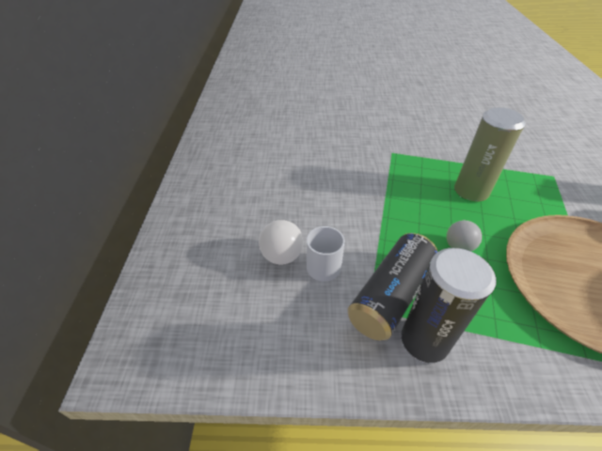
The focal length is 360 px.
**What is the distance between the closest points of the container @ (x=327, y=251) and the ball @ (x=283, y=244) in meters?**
0.008 m

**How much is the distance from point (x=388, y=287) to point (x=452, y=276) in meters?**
0.097 m

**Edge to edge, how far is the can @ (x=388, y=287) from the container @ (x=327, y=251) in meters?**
0.041 m

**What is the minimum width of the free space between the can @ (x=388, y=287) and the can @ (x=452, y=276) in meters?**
0.004 m

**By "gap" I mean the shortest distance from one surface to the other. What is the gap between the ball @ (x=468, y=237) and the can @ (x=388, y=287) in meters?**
0.040 m

